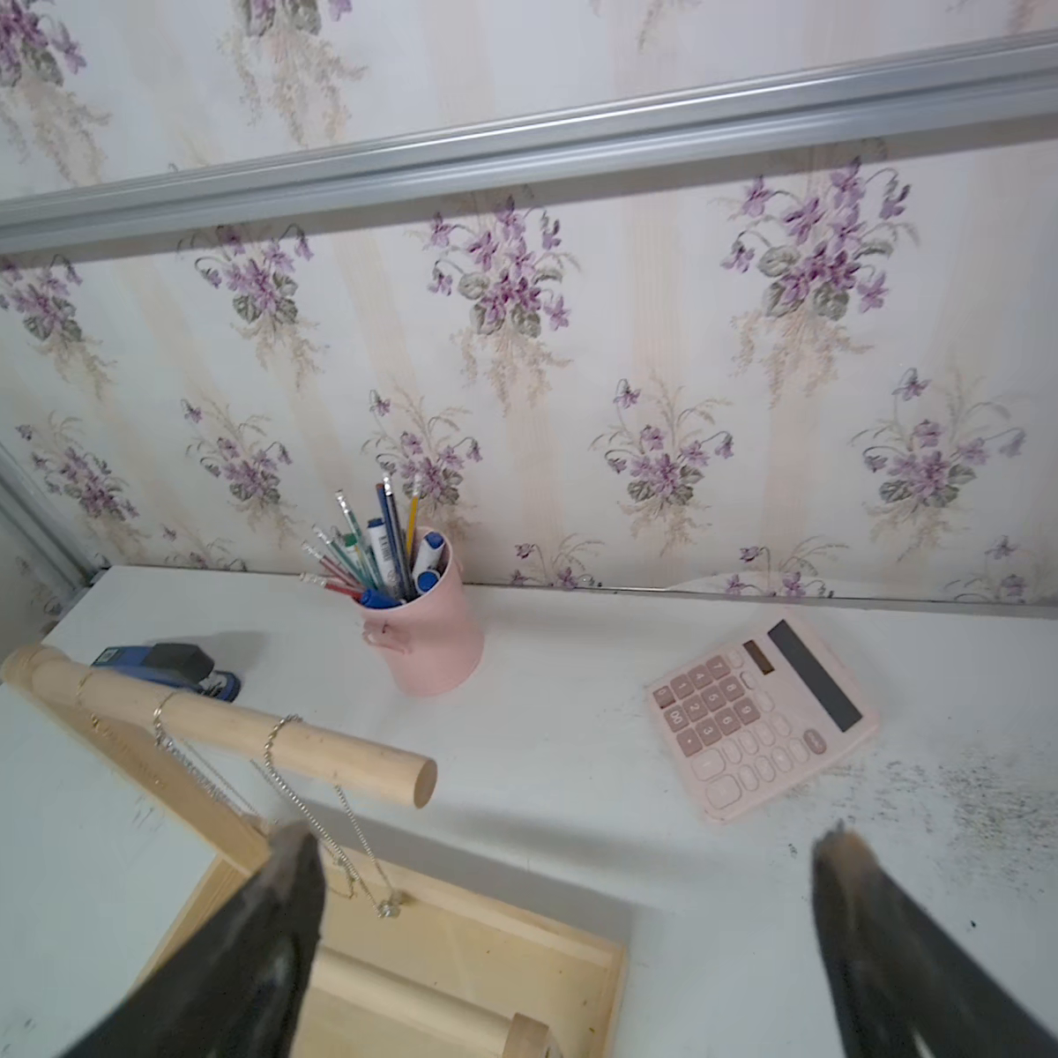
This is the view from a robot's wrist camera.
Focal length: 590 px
the pink calculator seen at (x=758, y=711) physical width = 15 cm.
